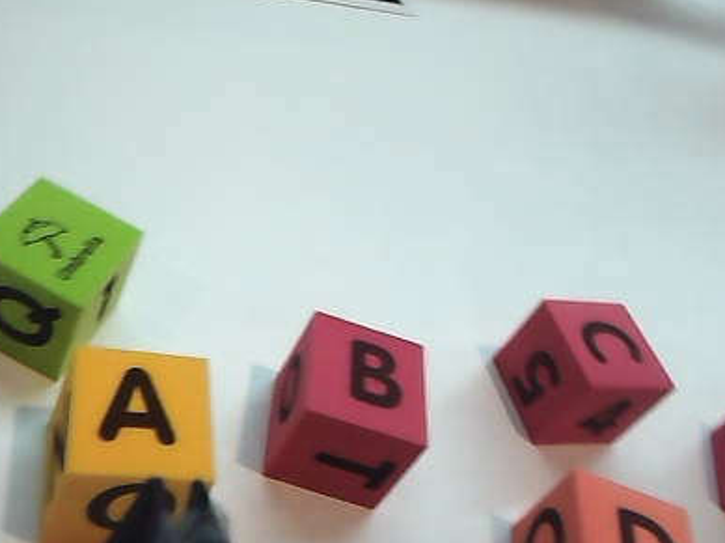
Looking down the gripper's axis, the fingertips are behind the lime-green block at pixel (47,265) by 8.1 in.
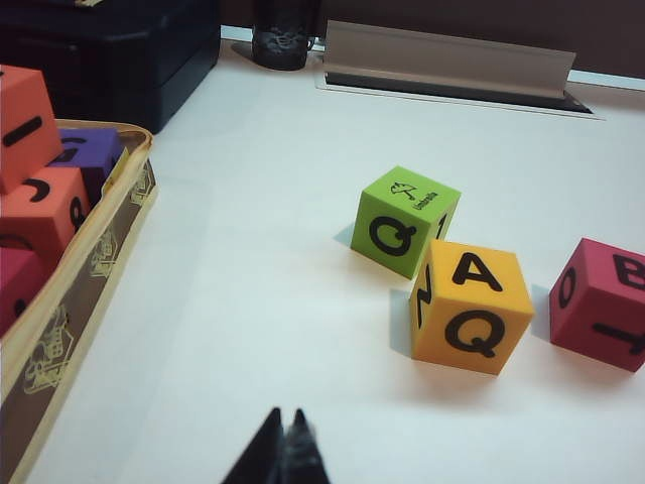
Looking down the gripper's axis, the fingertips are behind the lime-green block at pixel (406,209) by 8.0 in.
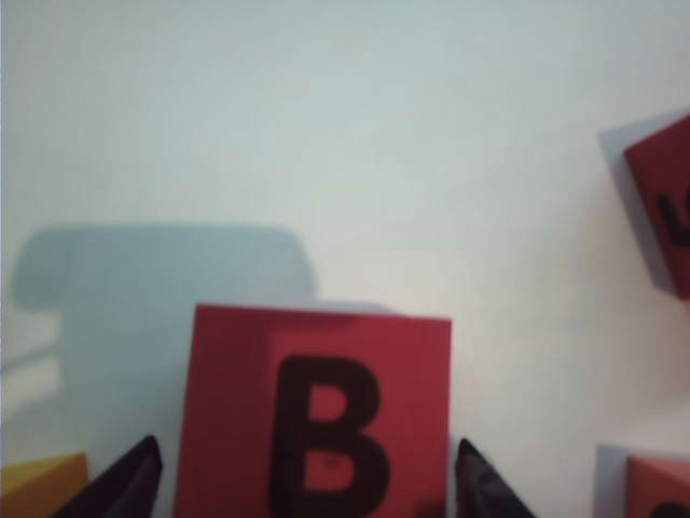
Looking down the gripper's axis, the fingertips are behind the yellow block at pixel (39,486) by 0.4 in.
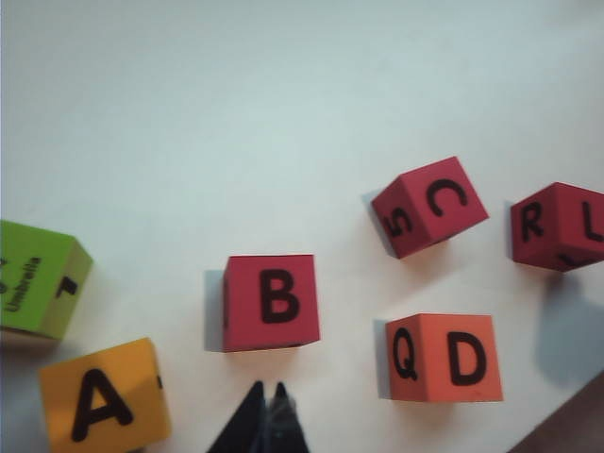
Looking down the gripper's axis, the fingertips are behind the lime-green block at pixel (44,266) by 4.5 in.
